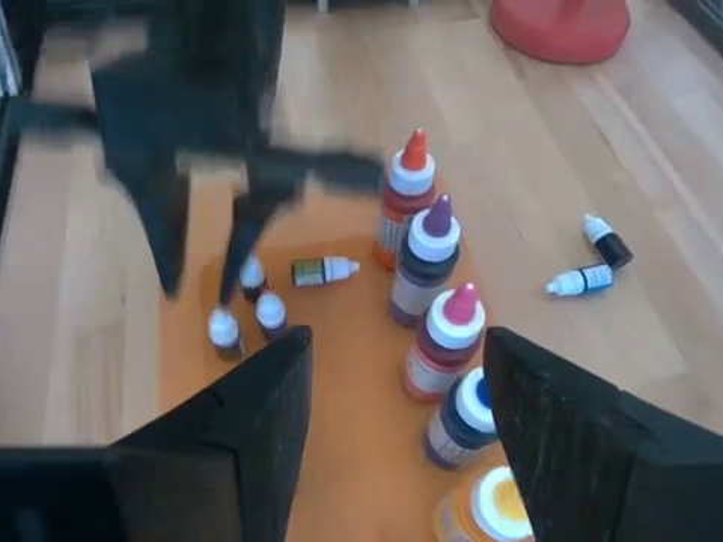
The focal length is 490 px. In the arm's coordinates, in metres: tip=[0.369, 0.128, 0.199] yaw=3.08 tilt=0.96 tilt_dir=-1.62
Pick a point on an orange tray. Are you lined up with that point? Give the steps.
Orange tray: pixel (371, 488)
Going straight down, the gripper lands at: (383, 506)
Gap right in the image: about -0.007 m
Gap up in the image: about 0.010 m
Image right, in the arm's axes = (cos(yaw), sin(yaw)) = (cos(3.08), sin(3.08)) = (-0.998, 0.062)
Image up, in the arm's axes = (-sin(yaw), cos(yaw)) = (-0.062, -0.998)
Move = gap right * image right + gap up * image up = -0.007 * (-0.998, 0.062) + 0.010 * (-0.062, -0.998) = (0.006, -0.010) m
Goal = tip + move = (0.369, 0.128) + (0.006, -0.010) = (0.375, 0.118) m
Distance to move = sqrt(0.006^2 + (-0.010)^2) = 0.012 m
Lined up (within 0.02 m)? 0.012 < 0.02, so yes
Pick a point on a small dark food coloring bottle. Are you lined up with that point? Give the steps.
Small dark food coloring bottle: pixel (225, 325)
Going straight down, the gripper lands at: (383, 506)
Gap right in the image: about -0.095 m
Gap up in the image: about 0.092 m
Image right, in the arm's axes = (cos(yaw), sin(yaw)) = (cos(3.08), sin(3.08)) = (-0.998, 0.062)
Image up, in the arm's axes = (-sin(yaw), cos(yaw)) = (-0.062, -0.998)
Move = gap right * image right + gap up * image up = -0.095 * (-0.998, 0.062) + 0.092 * (-0.062, -0.998) = (0.089, -0.098) m
Goal = tip + move = (0.369, 0.128) + (0.089, -0.098) = (0.458, 0.030) m
Distance to move = sqrt(0.089^2 + (-0.098)^2) = 0.132 m
Lined up (within 0.02 m)? 0.132 >= 0.02, so no
